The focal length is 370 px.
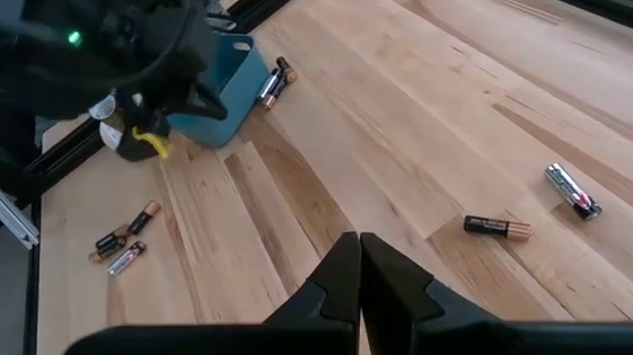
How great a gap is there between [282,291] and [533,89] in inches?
12.12

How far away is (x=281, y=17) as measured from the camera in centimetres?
59.7

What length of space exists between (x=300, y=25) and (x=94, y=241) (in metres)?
0.430

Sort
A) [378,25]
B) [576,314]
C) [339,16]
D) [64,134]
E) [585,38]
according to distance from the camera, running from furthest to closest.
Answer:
[64,134] → [339,16] → [378,25] → [585,38] → [576,314]

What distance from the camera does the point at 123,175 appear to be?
55.9cm

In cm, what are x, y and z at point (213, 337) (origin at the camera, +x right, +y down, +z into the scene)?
(-1.0, 1.5, 3.4)

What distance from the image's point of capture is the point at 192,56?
0.323 m

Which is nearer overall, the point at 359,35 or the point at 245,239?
the point at 245,239

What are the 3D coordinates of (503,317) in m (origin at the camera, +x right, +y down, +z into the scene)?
(0.138, 0.103, 0.262)

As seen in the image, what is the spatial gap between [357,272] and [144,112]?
316mm

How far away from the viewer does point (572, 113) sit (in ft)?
1.036

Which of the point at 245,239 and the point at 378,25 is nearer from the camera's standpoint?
the point at 245,239

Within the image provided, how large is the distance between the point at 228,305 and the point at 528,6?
1.485 feet

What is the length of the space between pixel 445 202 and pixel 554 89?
5.90 inches

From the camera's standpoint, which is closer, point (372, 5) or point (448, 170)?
point (448, 170)

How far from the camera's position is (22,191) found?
2.005 ft

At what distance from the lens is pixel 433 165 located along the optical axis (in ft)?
1.143

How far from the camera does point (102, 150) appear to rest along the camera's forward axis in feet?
2.041

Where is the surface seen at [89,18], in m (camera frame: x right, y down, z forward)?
(-0.161, -0.113, 0.266)

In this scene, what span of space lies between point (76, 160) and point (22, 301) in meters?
0.232

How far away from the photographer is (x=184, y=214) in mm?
460

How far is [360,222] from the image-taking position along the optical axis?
35.1 cm

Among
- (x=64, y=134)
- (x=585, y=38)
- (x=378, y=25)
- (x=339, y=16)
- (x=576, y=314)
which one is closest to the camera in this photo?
(x=576, y=314)
